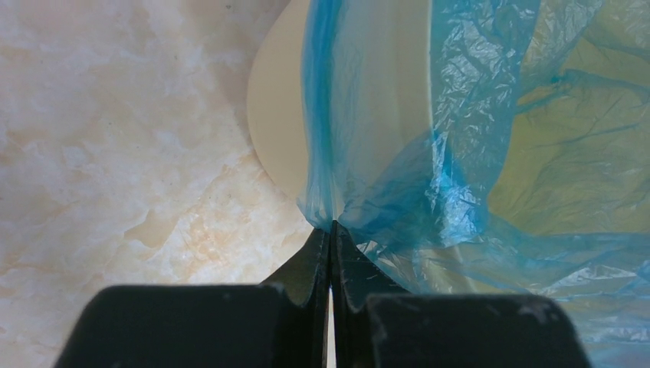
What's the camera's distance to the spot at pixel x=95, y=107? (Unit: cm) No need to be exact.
25 cm.
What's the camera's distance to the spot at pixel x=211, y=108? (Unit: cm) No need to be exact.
29 cm.
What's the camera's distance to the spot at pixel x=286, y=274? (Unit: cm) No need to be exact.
9 cm.
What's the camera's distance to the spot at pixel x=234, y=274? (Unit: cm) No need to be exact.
32 cm.
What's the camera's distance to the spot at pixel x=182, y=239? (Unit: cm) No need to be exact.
29 cm.
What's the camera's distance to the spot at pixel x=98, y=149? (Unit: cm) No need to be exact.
25 cm.
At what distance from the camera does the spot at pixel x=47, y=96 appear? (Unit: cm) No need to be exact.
24 cm.
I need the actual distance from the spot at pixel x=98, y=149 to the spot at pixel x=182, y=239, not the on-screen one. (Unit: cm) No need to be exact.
10 cm.
